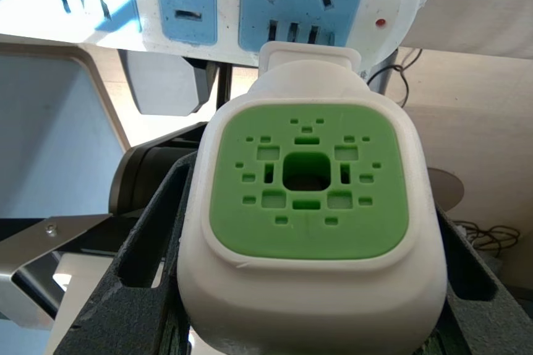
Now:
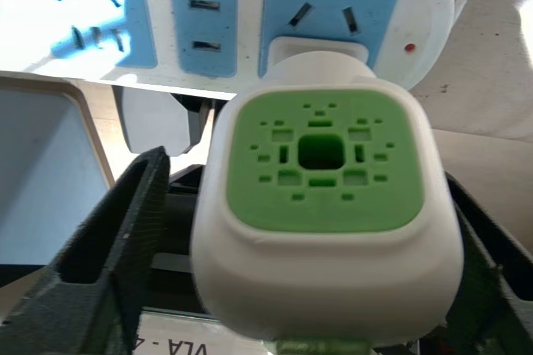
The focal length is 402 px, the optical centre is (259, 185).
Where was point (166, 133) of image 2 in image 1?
[174, 93]
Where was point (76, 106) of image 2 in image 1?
[86, 69]
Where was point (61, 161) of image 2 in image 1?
[74, 126]
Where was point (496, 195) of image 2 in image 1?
[520, 147]
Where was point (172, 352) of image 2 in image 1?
hidden
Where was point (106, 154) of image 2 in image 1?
[119, 119]
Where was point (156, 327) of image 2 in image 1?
hidden
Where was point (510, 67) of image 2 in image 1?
out of view
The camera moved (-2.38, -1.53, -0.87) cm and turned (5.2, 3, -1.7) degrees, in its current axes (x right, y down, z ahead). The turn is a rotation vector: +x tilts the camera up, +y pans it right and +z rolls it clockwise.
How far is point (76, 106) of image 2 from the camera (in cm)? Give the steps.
Match in image 1: (86, 69)
Lens distortion: small
Without the rotation = (86, 69) rotated by (-5.2, -3, 1.7) degrees = (68, 100)
Shift in x = 68 − 76 = -8 px, too small to triangulate
Depth ≈ 122.3 cm
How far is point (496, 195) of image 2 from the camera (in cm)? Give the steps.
Match in image 1: (520, 147)
Lens distortion: small
Without the rotation = (520, 147) rotated by (-5.2, -3, 1.7) degrees = (491, 191)
Shift in x = 491 − 496 = -5 px, too small to triangulate
Depth ≈ 144.0 cm
